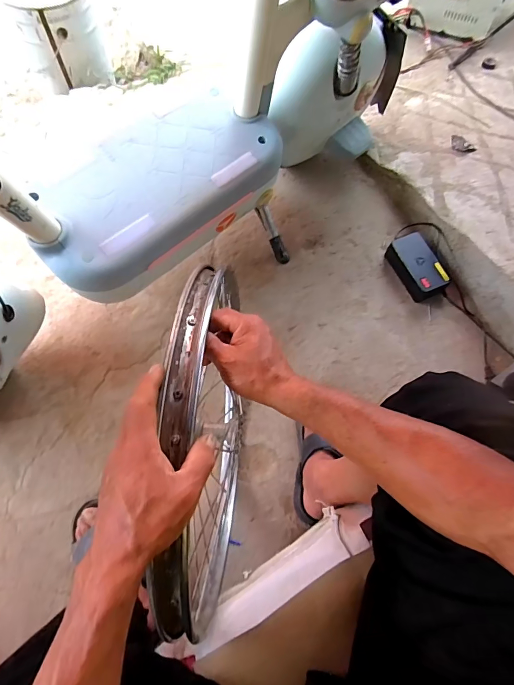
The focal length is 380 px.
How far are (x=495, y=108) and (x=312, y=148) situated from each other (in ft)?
2.358

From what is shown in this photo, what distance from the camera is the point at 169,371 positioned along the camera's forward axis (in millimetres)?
376

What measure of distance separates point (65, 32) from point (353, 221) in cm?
103.8

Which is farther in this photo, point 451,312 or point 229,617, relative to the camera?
point 451,312

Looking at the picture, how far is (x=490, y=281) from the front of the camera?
0.891 metres

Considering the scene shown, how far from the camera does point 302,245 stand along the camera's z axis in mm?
1029

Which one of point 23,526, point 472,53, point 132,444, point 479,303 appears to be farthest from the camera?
point 472,53

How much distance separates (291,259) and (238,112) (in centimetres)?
37.5

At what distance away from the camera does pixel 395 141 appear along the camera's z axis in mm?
1104

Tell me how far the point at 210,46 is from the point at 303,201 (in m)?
0.766

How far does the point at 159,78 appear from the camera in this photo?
49.60 inches

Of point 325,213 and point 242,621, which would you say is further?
point 325,213

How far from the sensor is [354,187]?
1088mm

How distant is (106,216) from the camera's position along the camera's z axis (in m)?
0.673

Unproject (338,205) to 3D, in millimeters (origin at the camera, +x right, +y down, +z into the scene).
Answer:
(236, -395, 1077)

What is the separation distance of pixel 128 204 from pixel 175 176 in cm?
10.4

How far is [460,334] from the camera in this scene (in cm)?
92.4

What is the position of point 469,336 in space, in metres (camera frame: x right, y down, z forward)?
(0.525, -0.015, 0.920)

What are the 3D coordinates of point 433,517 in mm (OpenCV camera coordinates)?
(155, 153, 332)

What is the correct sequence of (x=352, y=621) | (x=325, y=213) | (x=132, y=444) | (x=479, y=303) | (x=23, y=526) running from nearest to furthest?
(x=132, y=444) → (x=352, y=621) → (x=23, y=526) → (x=479, y=303) → (x=325, y=213)

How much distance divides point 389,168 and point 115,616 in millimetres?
1141

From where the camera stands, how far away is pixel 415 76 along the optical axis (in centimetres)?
126.3

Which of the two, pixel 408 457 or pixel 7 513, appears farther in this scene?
pixel 7 513
